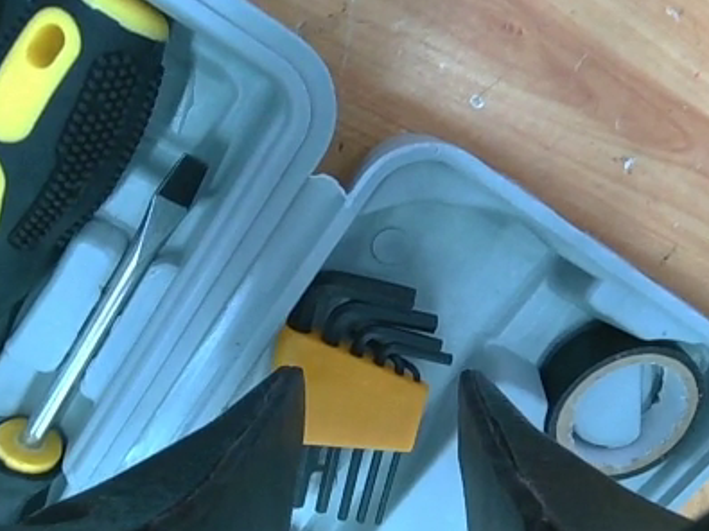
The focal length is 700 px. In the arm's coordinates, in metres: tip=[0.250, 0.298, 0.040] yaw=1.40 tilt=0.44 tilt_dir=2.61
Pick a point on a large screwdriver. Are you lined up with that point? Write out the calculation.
Large screwdriver: pixel (61, 103)
Spot straight below the gripper: (376, 377)
Error right in the picture ≈ -0.049 m
Error up in the picture ≈ 0.063 m
Picture right, in the arm's axes = (cos(yaw), sin(yaw)) = (cos(1.40), sin(1.40)) = (0.170, 0.985)
Picture up, in the arm's axes = (-sin(yaw), cos(yaw)) = (-0.985, 0.170)
Move = error right * picture right + error up * picture up = -0.049 * (0.170, 0.985) + 0.063 * (-0.985, 0.170) = (-0.070, -0.038) m
Target = tip + move = (0.250, 0.298) + (-0.070, -0.038) = (0.180, 0.260) m
Length of the move = sqrt((-0.070)^2 + (-0.038)^2) = 0.080 m
Lined up (within 0.02 m)? 0.080 >= 0.02, so no
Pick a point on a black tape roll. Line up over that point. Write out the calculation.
Black tape roll: pixel (600, 350)
Spot straight below the gripper: (376, 377)
Error right in the picture ≈ 0.054 m
Error up in the picture ≈ -0.002 m
Picture right, in the arm's axes = (cos(yaw), sin(yaw)) = (cos(1.40), sin(1.40)) = (0.170, 0.985)
Picture up, in the arm's axes = (-sin(yaw), cos(yaw)) = (-0.985, 0.170)
Move = error right * picture right + error up * picture up = 0.054 * (0.170, 0.985) + (-0.002) * (-0.985, 0.170) = (0.011, 0.053) m
Target = tip + move = (0.250, 0.298) + (0.011, 0.053) = (0.261, 0.351) m
Length of the move = sqrt(0.011^2 + 0.053^2) = 0.054 m
Lined up already (within 0.02 m)? 0.054 >= 0.02, so no
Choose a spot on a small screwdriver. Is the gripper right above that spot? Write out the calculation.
Small screwdriver: pixel (9, 470)
Spot straight below the gripper: (376, 377)
Error right in the picture ≈ -0.078 m
Error up in the picture ≈ -0.012 m
Picture right, in the arm's axes = (cos(yaw), sin(yaw)) = (cos(1.40), sin(1.40)) = (0.170, 0.985)
Picture up, in the arm's axes = (-sin(yaw), cos(yaw)) = (-0.985, 0.170)
Move = error right * picture right + error up * picture up = -0.078 * (0.170, 0.985) + (-0.012) * (-0.985, 0.170) = (-0.001, -0.079) m
Target = tip + move = (0.250, 0.298) + (-0.001, -0.079) = (0.249, 0.219) m
Length of the move = sqrt((-0.001)^2 + (-0.079)^2) = 0.079 m
Lined up (within 0.02 m)? 0.079 >= 0.02, so no
